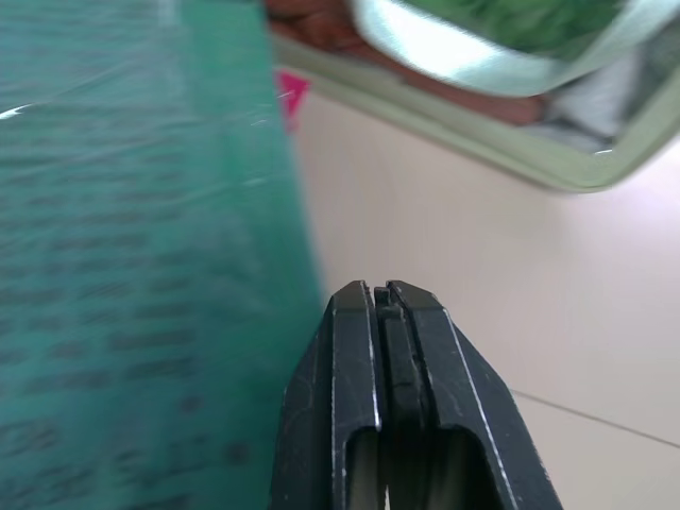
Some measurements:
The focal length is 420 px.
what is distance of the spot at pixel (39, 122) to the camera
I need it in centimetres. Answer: around 11.7 centimetres
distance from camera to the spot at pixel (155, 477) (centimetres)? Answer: around 7.5 centimetres
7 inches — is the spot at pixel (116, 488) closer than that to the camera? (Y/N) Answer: Y
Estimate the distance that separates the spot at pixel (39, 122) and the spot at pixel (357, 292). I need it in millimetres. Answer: around 105 millimetres
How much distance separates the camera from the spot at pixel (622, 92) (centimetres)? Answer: around 20.6 centimetres
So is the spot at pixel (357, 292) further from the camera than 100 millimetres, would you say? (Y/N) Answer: N
